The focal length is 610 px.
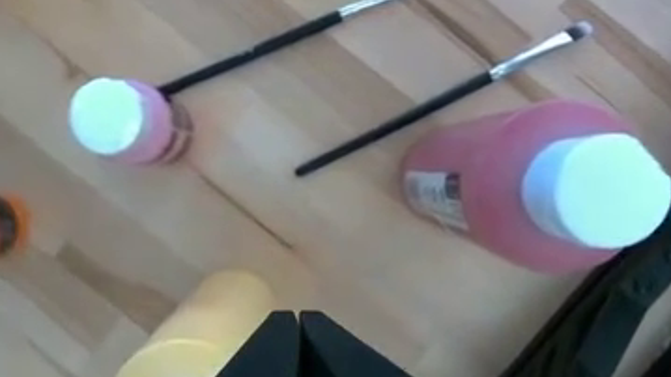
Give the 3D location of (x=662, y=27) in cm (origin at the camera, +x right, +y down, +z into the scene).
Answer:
(15.3, -7.5, 31.7)

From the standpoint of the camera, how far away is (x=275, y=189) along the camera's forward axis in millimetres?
309

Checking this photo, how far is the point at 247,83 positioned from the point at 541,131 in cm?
17.1

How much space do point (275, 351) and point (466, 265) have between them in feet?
0.801

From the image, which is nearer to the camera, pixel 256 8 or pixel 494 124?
pixel 494 124

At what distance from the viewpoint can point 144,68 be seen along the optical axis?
11.92 inches

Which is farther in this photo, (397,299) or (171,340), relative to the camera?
(397,299)

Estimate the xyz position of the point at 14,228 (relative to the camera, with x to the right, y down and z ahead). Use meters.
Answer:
(-0.159, 0.019, 0.282)

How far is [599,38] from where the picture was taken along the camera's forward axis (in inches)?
12.44

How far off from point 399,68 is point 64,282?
0.669ft

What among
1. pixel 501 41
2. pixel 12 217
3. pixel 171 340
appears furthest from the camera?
pixel 501 41

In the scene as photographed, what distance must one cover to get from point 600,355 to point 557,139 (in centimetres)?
15.6

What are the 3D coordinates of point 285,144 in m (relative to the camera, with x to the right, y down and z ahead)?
(-0.026, -0.022, 0.308)

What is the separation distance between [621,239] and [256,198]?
0.622 ft

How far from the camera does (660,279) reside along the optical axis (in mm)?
294

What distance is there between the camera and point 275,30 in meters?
0.306

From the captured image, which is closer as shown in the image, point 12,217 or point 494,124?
point 494,124

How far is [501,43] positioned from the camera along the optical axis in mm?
313

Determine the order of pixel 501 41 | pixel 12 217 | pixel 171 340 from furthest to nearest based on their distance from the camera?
1. pixel 501 41
2. pixel 12 217
3. pixel 171 340

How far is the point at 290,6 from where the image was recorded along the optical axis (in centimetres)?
30.6

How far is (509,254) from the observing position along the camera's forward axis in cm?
17.8

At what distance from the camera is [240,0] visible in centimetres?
30.5

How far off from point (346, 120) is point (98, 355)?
18.0 centimetres
